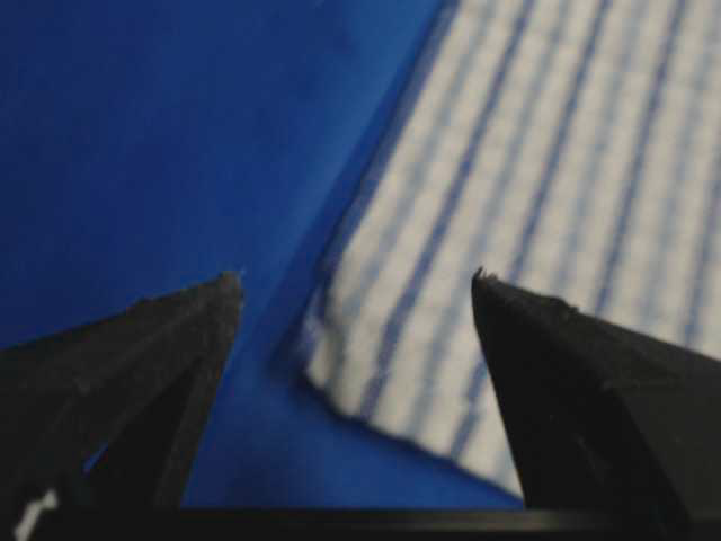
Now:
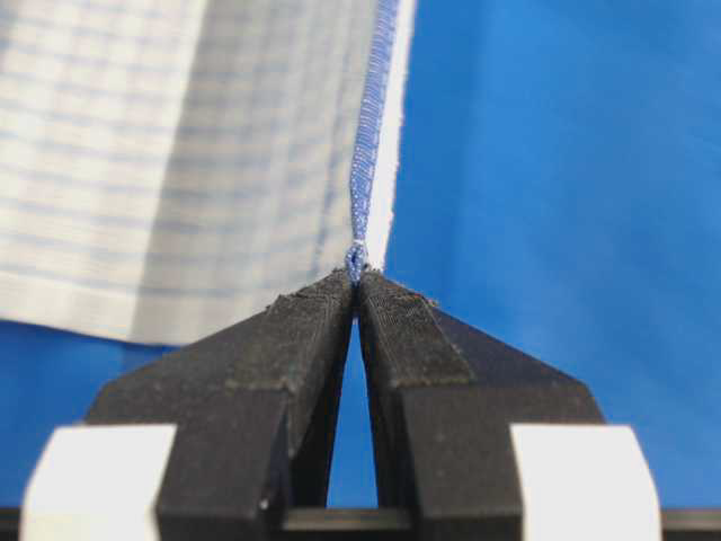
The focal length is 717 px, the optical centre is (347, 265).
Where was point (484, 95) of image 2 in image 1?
out of view
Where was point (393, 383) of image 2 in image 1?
on the gripper
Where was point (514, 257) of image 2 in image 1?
out of view
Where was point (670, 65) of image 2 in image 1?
out of view
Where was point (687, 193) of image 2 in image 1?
out of view
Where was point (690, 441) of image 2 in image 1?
out of view
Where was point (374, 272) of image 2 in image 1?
moved
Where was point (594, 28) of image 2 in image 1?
out of view
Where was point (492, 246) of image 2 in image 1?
out of view
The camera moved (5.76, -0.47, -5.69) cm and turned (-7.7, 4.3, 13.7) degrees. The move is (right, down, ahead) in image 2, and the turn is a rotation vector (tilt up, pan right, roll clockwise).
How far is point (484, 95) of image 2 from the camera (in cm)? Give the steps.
Match in image 1: out of view, so can't triangulate
Depth ~ 28.3 cm
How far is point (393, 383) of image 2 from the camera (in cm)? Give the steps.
Match in image 1: it moves with the camera, so can't triangulate
Depth ~ 9.3 cm
